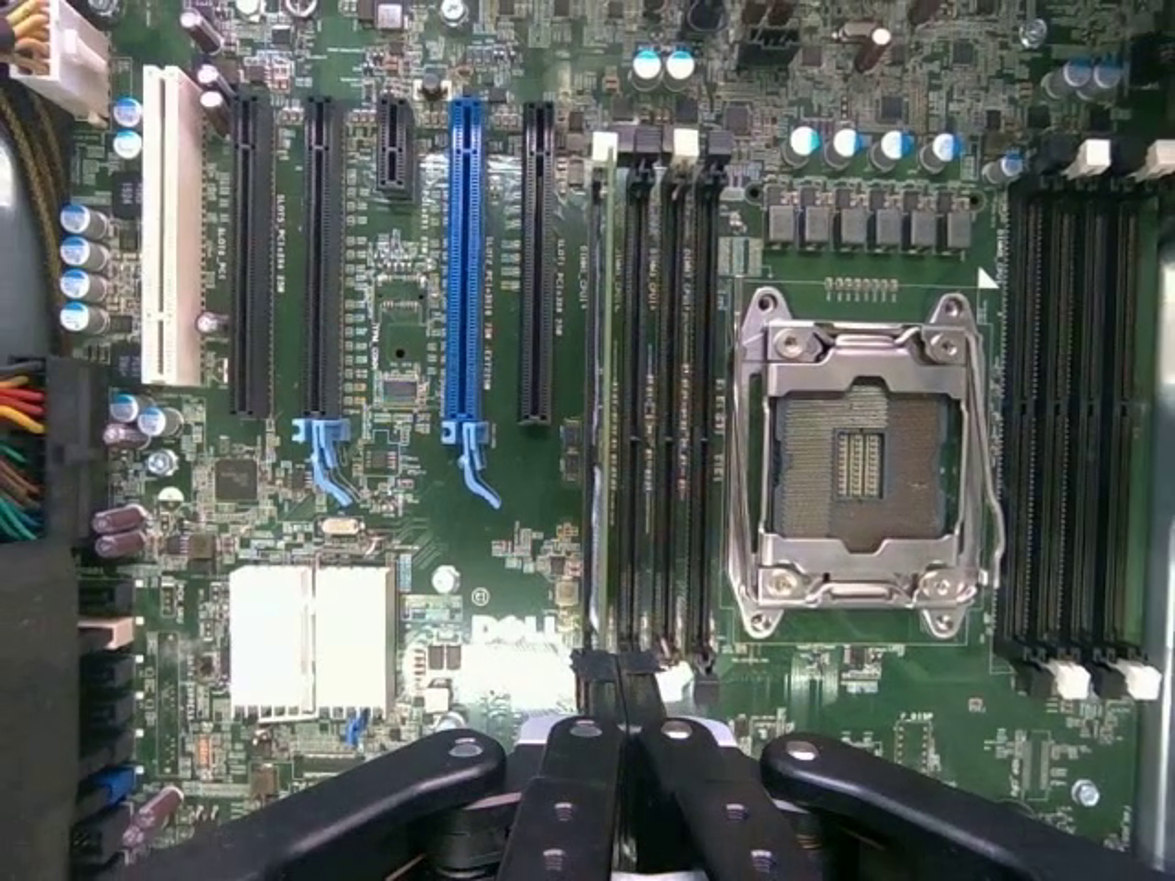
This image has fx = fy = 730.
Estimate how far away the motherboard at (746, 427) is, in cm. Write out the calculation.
True span ≈ 30.5 cm
Edges: (105, 427), (1150, 427)
Apparent span = 1150 - 105 = 1045 px
Distance from the camera = focal length · true span / apparent span = 730 · 30.5 / 1045 = 21.3 cm
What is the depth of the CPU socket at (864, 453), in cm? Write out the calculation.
True span ≈ 8.4 cm
Edges: (864, 323), (864, 608)
Apparent span = 608 - 323 = 285 px
Distance from the camera = focal length · true span / apparent span = 730 · 8.4 / 285 = 21.5 cm
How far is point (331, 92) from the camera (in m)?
0.209
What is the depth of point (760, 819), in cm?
8.3
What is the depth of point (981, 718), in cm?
21.9
